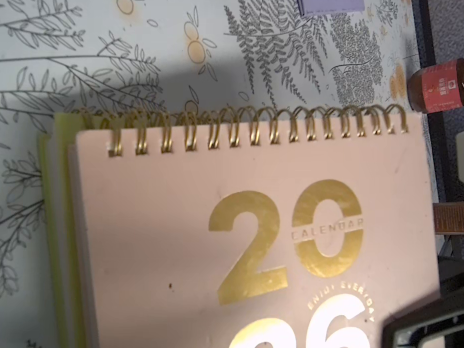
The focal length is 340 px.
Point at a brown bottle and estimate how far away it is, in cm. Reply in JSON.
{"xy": [447, 85], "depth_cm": 44.9}
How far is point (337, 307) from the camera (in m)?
0.14
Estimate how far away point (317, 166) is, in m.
0.13
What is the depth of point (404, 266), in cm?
15.1
